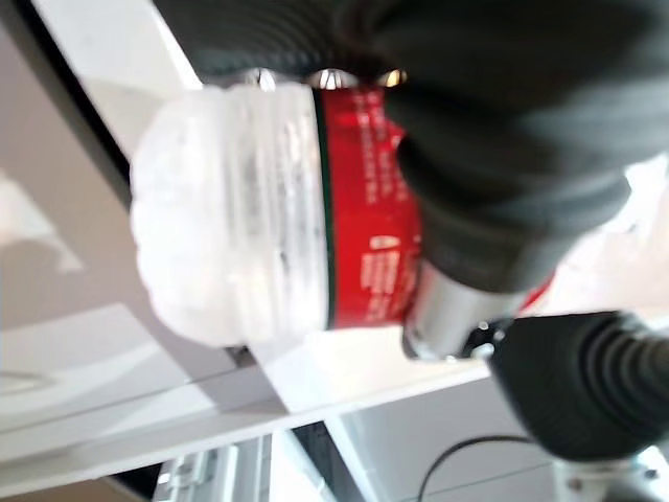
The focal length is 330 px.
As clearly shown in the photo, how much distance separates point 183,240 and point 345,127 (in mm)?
50

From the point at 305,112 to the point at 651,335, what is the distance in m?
0.183

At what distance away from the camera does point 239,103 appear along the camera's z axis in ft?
0.279

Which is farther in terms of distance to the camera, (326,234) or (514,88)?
(326,234)

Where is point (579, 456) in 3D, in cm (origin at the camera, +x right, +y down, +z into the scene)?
(11.5, 9.0, 15.8)

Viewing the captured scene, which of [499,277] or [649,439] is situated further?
[649,439]

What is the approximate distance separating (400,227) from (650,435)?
0.160m

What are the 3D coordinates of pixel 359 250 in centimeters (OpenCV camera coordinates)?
(0.5, -0.5, 8.5)

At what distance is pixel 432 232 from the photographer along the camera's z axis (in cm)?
7.3

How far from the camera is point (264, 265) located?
0.086 metres

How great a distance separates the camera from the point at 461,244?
6.9 centimetres

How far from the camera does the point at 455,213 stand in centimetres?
6.4

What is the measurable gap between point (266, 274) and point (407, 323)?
0.152 ft

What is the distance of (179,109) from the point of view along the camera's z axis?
8.4cm

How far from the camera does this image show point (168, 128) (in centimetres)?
8.3

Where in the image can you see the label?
[366, 209]

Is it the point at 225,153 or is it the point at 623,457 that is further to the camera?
the point at 623,457

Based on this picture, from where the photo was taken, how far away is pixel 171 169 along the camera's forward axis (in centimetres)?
8.2
